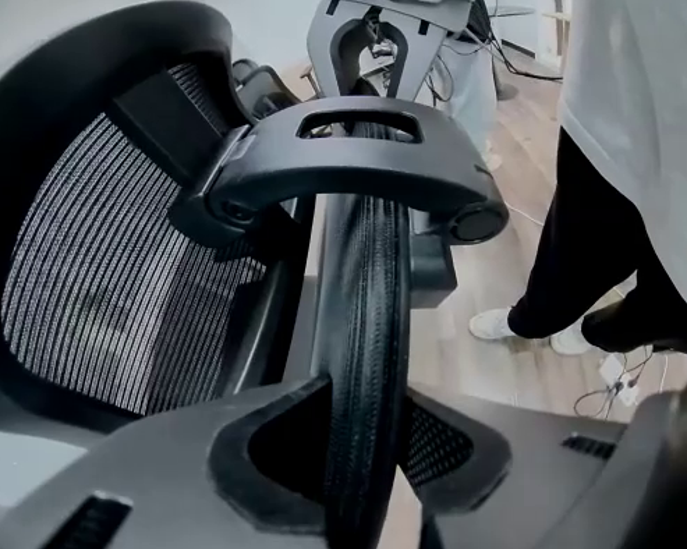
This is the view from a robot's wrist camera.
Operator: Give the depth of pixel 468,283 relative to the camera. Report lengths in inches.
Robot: about 31 inches
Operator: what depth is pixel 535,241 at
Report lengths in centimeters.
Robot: about 69 centimeters
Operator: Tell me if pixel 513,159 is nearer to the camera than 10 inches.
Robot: no
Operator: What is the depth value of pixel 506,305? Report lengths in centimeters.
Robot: about 67 centimeters
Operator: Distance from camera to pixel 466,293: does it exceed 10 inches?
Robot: yes
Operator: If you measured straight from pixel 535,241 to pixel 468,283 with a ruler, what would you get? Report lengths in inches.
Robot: about 14 inches
